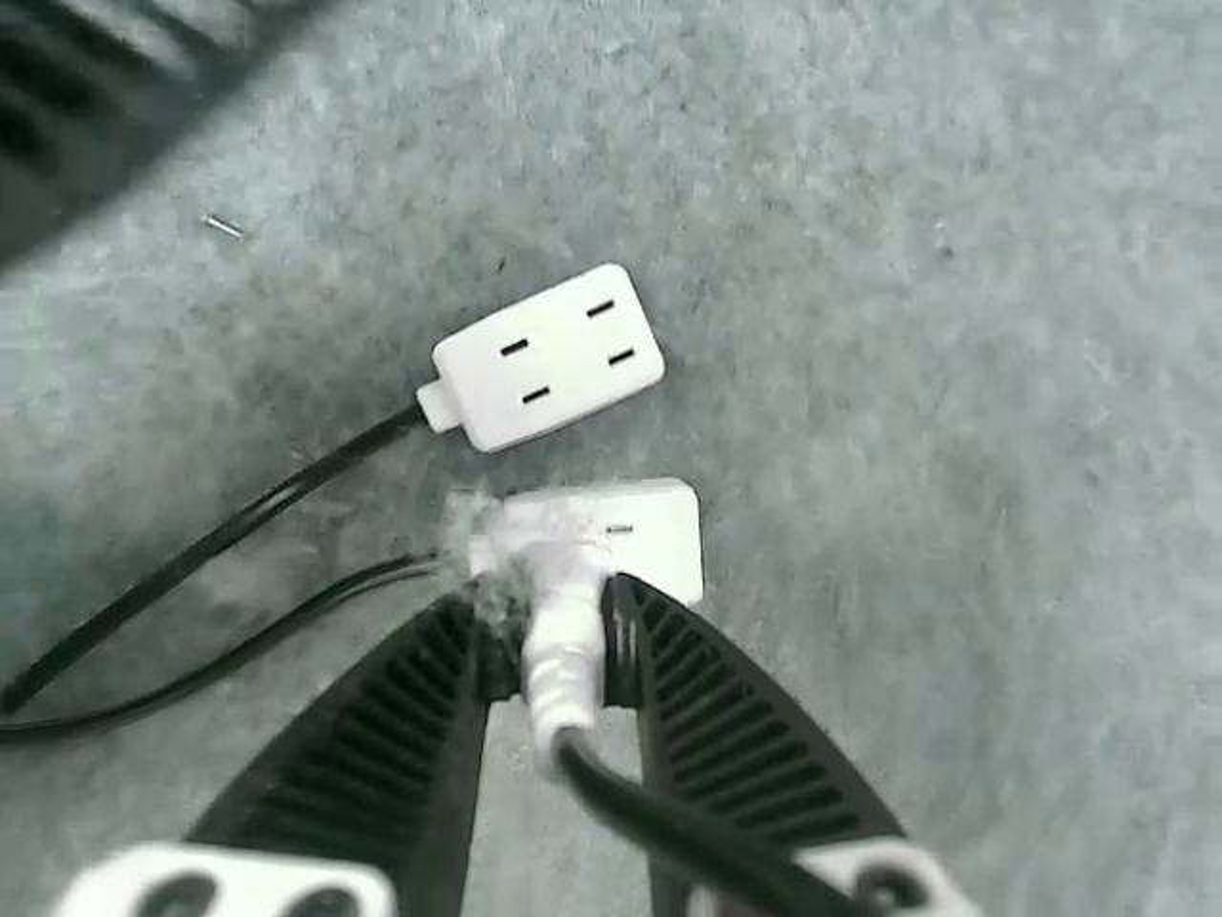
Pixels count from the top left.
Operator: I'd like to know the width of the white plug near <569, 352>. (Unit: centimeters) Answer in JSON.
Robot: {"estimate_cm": 3}
